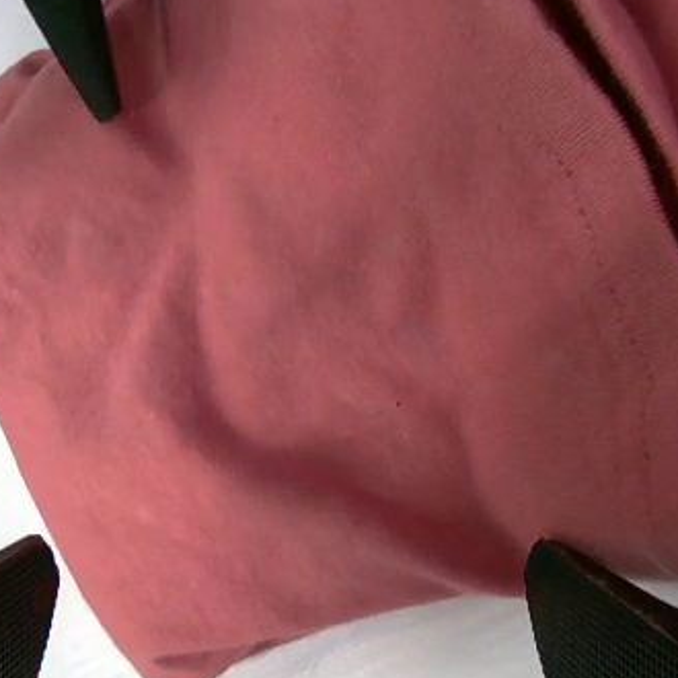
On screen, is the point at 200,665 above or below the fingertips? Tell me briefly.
The point at 200,665 appears below the fingertips in the picture.

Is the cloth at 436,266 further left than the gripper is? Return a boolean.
false

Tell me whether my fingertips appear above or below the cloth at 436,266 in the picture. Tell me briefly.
In the picture, the fingertips are below the cloth at 436,266.

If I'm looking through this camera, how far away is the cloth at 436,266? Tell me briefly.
Looks like 150 mm.

